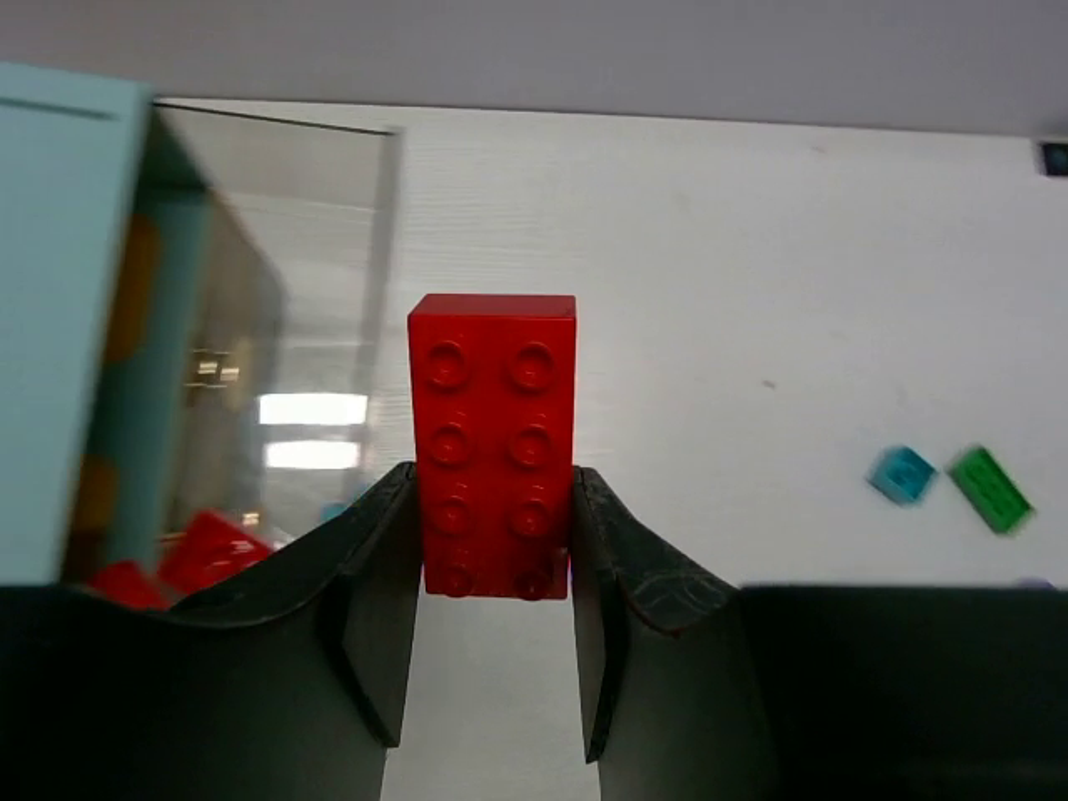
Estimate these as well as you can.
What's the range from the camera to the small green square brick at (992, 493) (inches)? 19.6 inches.
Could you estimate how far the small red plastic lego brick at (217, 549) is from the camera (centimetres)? 25.0 centimetres.
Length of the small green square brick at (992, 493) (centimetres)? 6.6 centimetres.
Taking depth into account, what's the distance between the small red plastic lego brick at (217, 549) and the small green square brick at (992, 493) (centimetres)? 53.9 centimetres.
